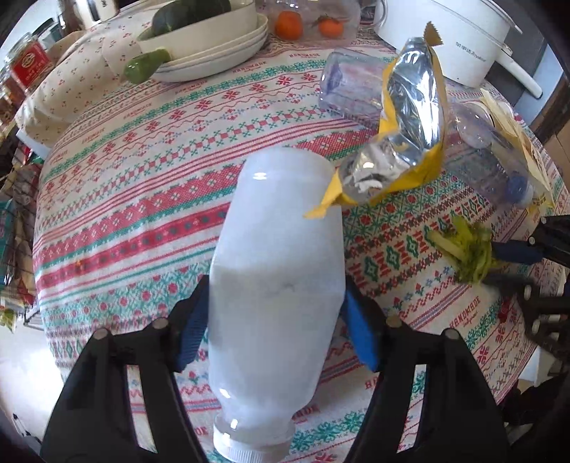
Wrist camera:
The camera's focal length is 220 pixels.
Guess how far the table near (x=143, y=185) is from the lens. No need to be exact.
150 millimeters
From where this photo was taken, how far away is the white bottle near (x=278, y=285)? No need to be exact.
92 millimeters
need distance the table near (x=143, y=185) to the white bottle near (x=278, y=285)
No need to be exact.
135 millimeters
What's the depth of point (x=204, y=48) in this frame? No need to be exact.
160 millimeters
